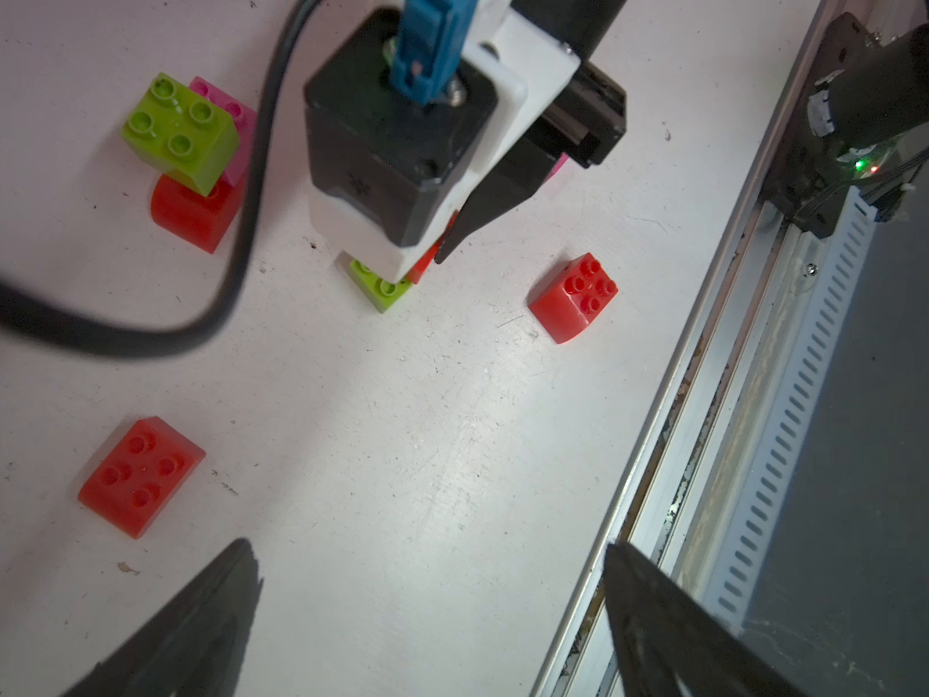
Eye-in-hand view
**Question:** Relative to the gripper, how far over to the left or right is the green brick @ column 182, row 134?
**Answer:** For the green brick @ column 182, row 134: 3.9 inches to the left.

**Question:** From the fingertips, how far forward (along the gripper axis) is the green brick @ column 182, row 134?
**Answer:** The green brick @ column 182, row 134 is 4.6 inches ahead.

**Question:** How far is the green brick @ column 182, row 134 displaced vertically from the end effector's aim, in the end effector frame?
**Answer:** 3.5 inches up.

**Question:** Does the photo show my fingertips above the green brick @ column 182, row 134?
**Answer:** No.

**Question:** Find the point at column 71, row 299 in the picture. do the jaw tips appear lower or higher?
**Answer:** The jaw tips are lower in the picture.

